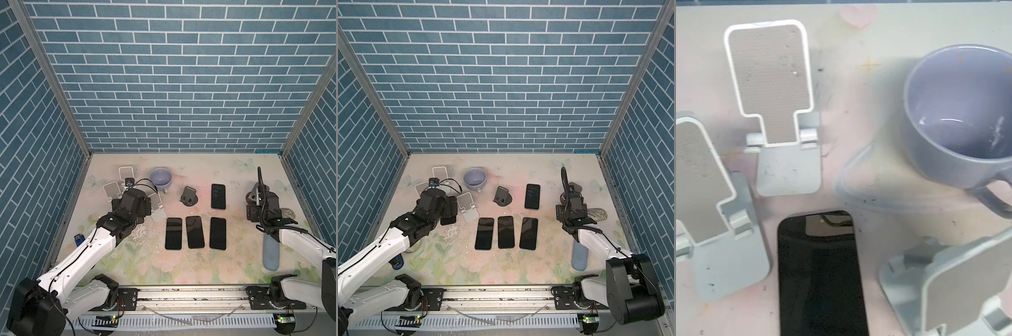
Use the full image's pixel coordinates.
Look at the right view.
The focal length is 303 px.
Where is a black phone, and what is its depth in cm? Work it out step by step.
Position in the image: (822, 313)
Opposite edges: (779, 318), (865, 308)
Size in pixels = √((865 - 779)² + (318 - 308)²) = 87 px
Physical size ≈ 7.2 cm
Depth = focal length · physical size / size in pixels = 303 · 7.2 / 87 = 25.1 cm
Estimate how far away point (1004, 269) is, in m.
0.174
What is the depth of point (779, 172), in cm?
31.7
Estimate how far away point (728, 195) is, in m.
0.239
